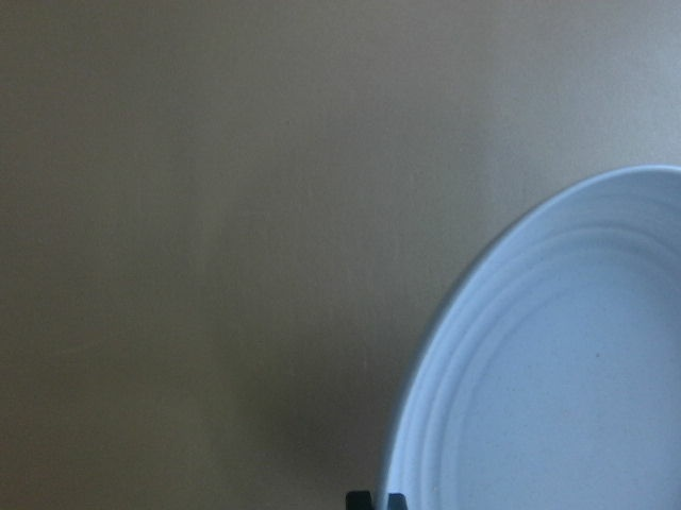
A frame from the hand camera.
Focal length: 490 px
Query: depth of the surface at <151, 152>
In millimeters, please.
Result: 208mm
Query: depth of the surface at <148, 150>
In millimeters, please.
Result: 207mm
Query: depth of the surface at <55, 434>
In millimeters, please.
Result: 191mm
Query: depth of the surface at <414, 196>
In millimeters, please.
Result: 251mm
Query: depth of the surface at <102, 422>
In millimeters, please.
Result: 197mm
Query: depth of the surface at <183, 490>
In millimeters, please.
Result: 207mm
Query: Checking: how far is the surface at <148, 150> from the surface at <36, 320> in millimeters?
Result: 80mm
